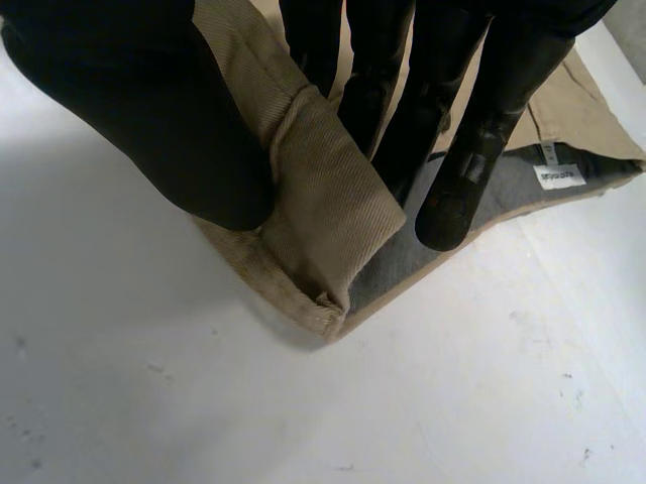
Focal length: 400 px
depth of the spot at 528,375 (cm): 18.3
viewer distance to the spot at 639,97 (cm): 52.7
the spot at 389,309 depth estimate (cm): 15.3
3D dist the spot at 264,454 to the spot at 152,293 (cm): 5.5
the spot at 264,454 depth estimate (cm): 11.1
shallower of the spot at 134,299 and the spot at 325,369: spot at 134,299
